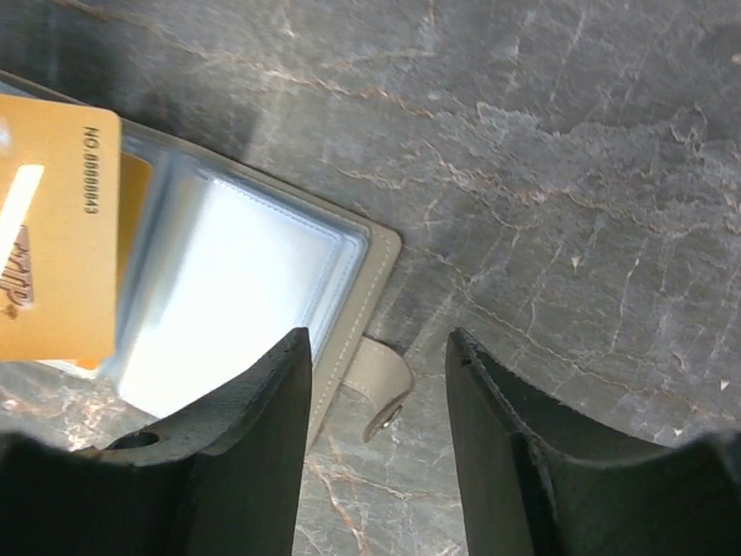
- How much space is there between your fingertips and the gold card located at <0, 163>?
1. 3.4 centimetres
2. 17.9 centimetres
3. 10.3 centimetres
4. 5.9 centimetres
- 3
